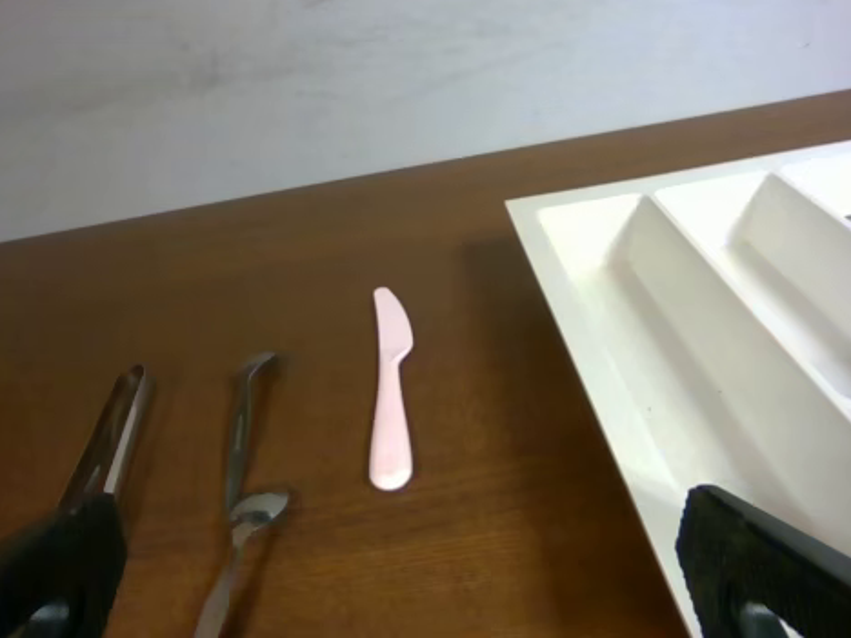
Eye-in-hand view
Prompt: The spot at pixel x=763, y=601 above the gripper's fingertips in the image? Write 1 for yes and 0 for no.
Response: 0

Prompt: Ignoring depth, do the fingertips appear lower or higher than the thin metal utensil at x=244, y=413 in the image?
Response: Lower

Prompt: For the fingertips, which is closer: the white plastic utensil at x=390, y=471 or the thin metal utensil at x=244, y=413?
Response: The white plastic utensil

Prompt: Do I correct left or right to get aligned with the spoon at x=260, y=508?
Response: Left

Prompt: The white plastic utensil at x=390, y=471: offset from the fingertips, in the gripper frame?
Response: Left by 0.3 inches, down by 5.2 inches and forward by 6.4 inches

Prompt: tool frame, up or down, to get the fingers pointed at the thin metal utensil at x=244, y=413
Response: Down

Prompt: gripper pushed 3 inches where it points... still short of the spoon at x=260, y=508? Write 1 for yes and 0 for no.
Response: 1

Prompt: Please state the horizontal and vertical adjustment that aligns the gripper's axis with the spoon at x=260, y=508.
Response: Left by 2.8 inches and down by 5.6 inches

